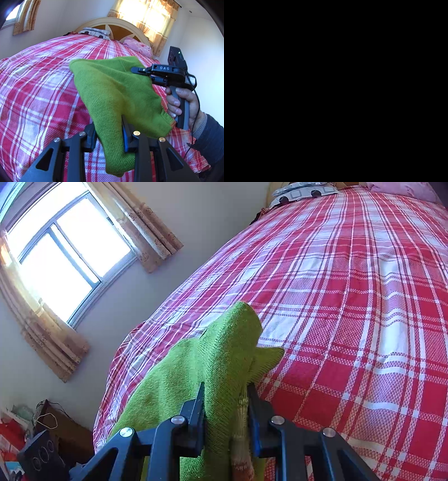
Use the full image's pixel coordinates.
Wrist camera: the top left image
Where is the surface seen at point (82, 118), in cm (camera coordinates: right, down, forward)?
(-4.8, 4.2, 14.8)

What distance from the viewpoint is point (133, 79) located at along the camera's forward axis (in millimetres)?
191

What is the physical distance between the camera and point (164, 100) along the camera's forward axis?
0.30 metres

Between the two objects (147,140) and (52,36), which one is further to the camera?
(52,36)

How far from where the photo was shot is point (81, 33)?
44.36 inches

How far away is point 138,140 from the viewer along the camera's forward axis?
0.222 feet

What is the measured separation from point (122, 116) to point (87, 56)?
14.80 inches

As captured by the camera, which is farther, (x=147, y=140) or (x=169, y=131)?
(x=169, y=131)

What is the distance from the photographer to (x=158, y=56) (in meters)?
1.70

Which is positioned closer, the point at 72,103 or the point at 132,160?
the point at 132,160

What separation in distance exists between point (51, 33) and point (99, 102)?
1.99 m

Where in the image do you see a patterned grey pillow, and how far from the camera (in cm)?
(94, 33), 118.3 cm

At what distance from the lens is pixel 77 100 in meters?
0.17

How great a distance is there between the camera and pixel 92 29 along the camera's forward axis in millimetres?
1163

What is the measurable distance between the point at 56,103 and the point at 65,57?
25.2 centimetres

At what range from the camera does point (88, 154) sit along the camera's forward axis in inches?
4.48

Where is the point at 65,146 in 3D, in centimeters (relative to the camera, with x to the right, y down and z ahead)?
(-4.1, 4.7, 6.2)

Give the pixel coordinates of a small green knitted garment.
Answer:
(112, 89)

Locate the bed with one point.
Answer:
(35, 83)

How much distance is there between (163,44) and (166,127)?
7.184 ft

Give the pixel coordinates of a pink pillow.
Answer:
(137,46)

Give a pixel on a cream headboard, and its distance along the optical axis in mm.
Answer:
(112, 24), 1290 mm
